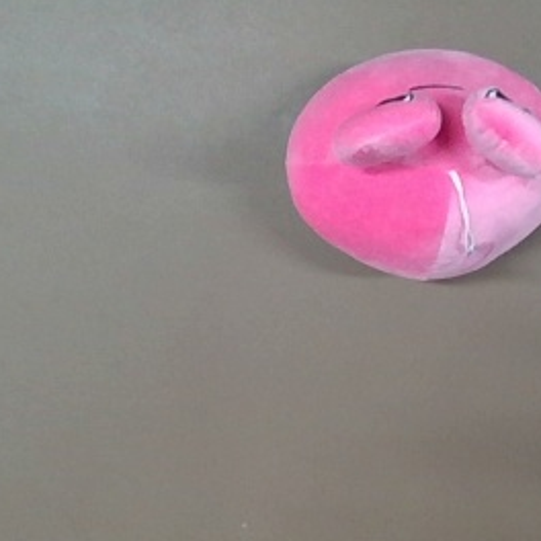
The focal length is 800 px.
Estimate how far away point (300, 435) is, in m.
0.653
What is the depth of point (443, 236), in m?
0.500
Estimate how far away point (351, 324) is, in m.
0.630
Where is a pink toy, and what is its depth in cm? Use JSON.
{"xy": [427, 160], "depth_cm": 45.9}
